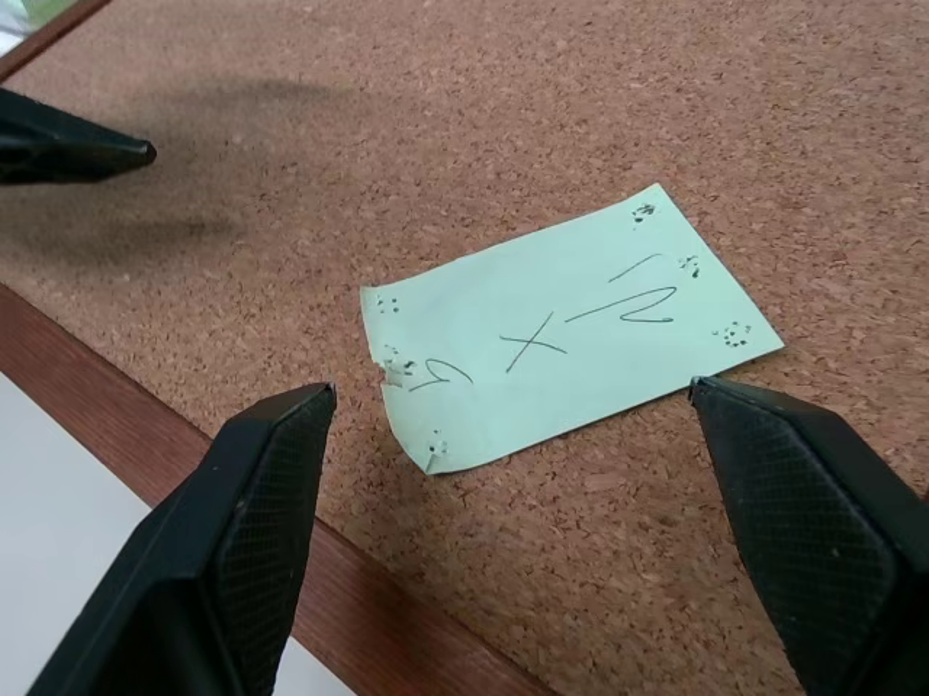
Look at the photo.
Compute the real length of the green note near (558,340). If it isn't there, say "can't see it".

77mm end to end.

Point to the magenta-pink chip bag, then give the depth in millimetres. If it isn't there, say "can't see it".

can't see it

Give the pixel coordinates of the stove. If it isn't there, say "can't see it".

can't see it

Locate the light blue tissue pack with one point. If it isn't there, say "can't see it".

can't see it

